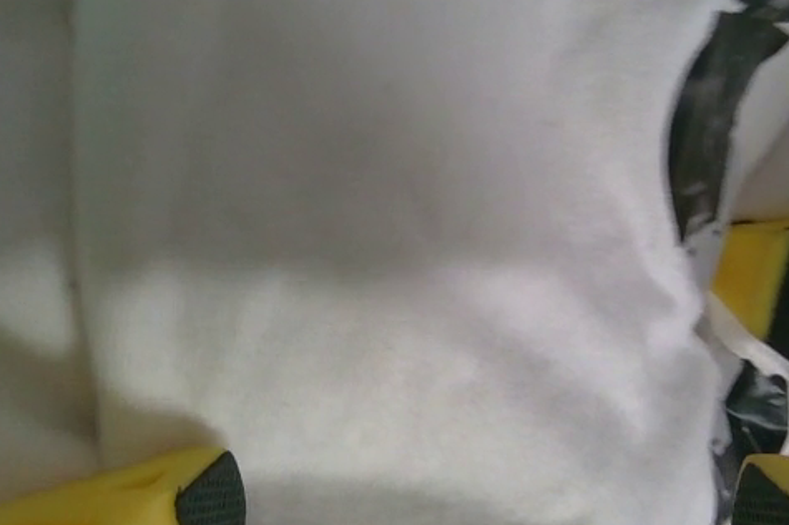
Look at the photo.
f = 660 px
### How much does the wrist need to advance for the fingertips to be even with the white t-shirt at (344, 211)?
29 millimetres

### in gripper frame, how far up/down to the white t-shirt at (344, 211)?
30 millimetres up

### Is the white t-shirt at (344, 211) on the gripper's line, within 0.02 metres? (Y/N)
N

